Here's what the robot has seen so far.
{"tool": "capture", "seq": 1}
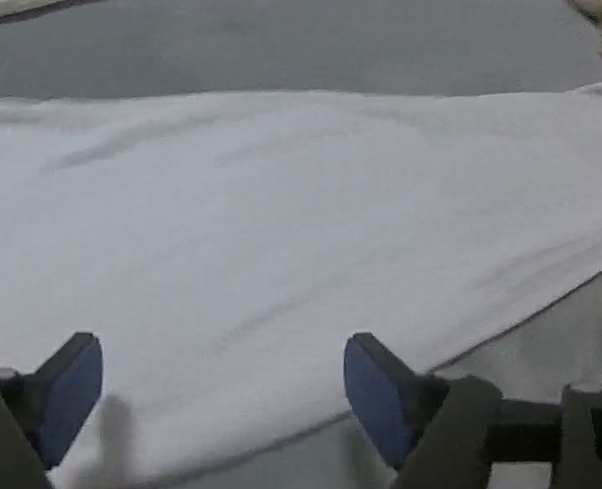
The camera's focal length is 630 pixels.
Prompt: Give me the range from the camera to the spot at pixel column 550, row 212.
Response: Approximately 287mm.

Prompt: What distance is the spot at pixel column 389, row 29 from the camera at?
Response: 343mm from the camera.

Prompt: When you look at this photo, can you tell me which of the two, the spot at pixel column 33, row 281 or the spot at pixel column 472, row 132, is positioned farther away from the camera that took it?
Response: The spot at pixel column 472, row 132 is the more distant one.

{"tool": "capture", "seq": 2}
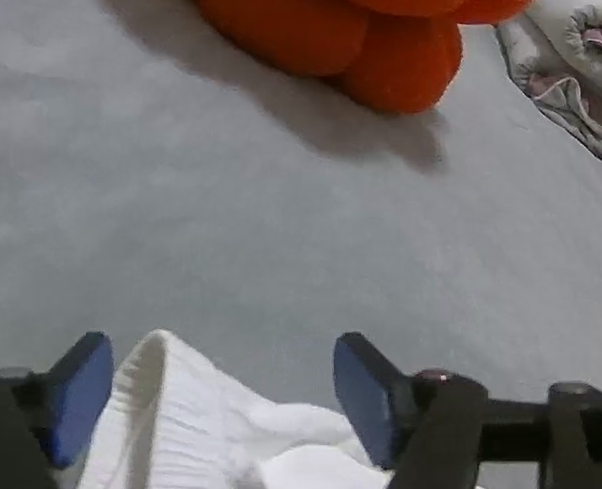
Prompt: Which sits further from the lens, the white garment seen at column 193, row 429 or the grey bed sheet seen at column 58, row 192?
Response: That's the grey bed sheet.

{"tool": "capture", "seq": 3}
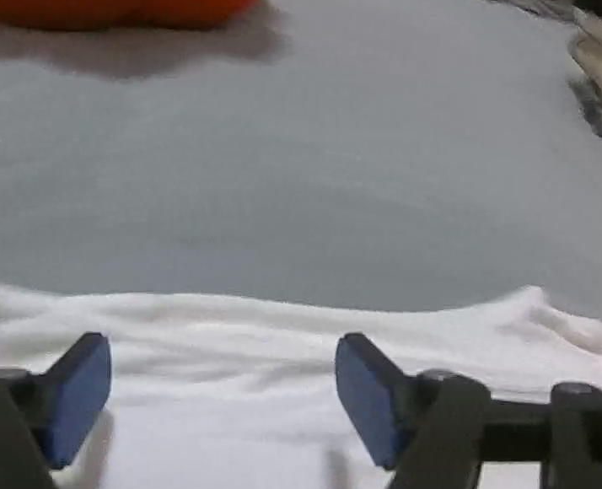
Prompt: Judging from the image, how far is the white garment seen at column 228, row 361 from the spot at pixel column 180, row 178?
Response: roughly 127mm

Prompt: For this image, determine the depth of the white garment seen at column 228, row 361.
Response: Estimated at 203mm.

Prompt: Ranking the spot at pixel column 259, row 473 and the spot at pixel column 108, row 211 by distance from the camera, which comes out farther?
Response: Looks like the spot at pixel column 108, row 211.

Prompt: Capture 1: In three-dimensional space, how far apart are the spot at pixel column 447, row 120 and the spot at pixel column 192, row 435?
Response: Roughly 203mm.

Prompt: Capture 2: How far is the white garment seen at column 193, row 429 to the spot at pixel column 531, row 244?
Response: I get 457mm.

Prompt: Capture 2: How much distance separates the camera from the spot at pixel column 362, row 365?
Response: Somewhere near 123mm.

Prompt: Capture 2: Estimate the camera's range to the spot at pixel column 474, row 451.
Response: Around 83mm.

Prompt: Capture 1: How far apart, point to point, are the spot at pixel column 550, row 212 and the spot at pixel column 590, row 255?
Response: That's roughly 28mm.

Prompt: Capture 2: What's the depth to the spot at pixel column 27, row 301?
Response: Estimated at 210mm.

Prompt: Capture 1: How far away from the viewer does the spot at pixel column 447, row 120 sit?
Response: Close to 307mm.

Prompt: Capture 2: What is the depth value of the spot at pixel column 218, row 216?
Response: The depth is 312mm.

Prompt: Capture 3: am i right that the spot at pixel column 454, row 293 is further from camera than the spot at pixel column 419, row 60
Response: no

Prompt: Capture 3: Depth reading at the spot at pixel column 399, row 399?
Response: It's 109mm away.

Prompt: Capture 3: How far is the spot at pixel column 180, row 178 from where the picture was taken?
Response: Roughly 302mm.

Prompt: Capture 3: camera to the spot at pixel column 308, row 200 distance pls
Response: Its depth is about 315mm.

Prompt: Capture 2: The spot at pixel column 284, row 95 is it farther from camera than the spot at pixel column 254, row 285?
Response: yes

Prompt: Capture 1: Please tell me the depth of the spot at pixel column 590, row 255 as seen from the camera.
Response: I'd estimate 278mm.

